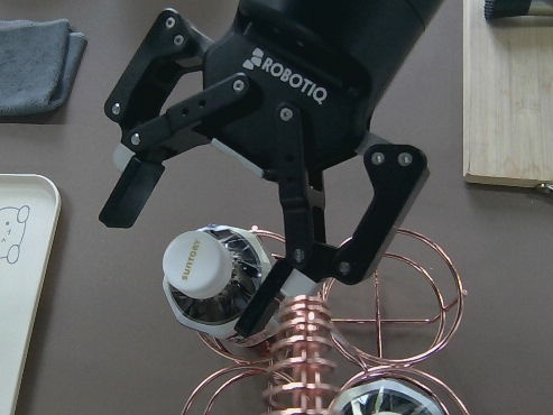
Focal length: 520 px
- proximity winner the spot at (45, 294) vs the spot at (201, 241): the spot at (201, 241)
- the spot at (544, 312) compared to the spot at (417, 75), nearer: the spot at (544, 312)
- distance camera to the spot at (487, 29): 52.0cm
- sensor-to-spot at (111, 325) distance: 45.3cm
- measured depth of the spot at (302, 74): 20.2cm
